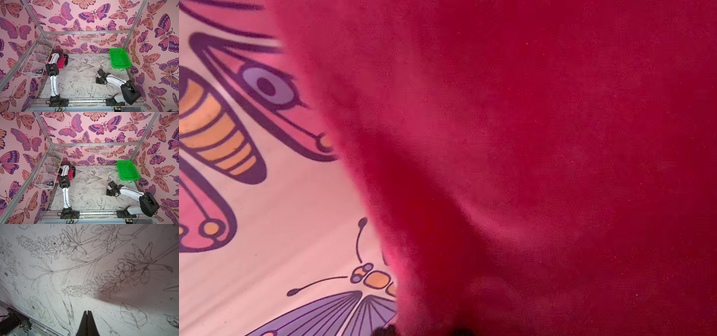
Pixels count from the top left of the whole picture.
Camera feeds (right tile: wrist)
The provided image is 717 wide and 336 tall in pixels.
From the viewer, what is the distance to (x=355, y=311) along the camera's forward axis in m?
0.239

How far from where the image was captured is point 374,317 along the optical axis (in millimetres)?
257

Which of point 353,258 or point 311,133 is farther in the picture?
point 353,258

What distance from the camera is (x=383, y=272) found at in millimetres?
230

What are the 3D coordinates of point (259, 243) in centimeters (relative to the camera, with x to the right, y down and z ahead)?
(-9.5, 3.5, 16.2)

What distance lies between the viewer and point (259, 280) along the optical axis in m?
0.176

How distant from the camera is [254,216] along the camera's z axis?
152 millimetres

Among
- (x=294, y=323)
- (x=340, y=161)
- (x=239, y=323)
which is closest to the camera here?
(x=340, y=161)

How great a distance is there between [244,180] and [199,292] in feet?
0.225

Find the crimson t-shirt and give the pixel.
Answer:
(608, 97)

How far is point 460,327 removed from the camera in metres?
0.103

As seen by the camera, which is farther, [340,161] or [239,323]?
[239,323]

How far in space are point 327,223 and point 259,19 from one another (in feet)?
0.337

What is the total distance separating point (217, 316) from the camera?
17.6cm

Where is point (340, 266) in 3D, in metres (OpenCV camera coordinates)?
(-0.066, 0.056, 0.203)

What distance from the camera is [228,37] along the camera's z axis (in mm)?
108

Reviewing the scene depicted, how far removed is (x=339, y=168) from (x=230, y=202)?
0.049 metres

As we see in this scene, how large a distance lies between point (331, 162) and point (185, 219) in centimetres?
6.4
